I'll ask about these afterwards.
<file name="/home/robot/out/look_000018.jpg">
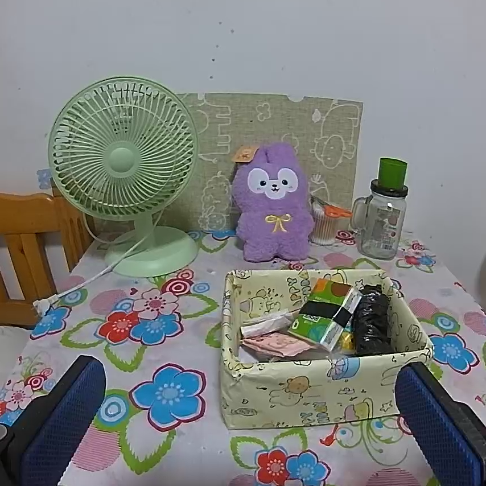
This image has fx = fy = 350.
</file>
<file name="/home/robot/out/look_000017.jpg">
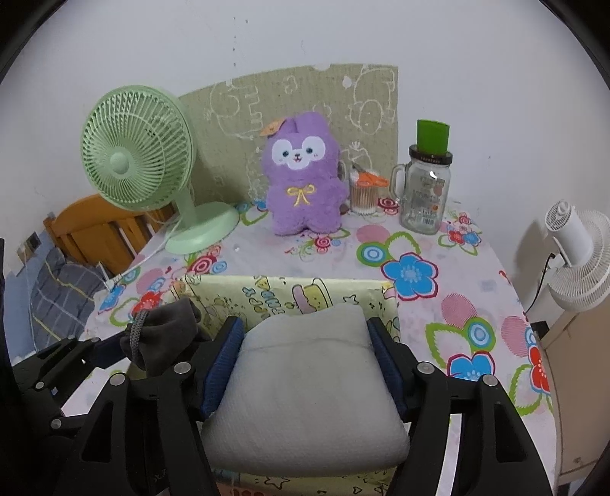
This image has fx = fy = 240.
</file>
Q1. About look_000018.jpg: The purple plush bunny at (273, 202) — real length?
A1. 22.6cm

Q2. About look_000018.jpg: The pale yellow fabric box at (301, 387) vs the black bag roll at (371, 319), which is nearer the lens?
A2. the pale yellow fabric box

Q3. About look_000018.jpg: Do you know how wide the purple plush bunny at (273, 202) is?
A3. 13.7cm

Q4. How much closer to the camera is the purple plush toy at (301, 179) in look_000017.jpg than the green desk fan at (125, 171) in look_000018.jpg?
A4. 8.9cm

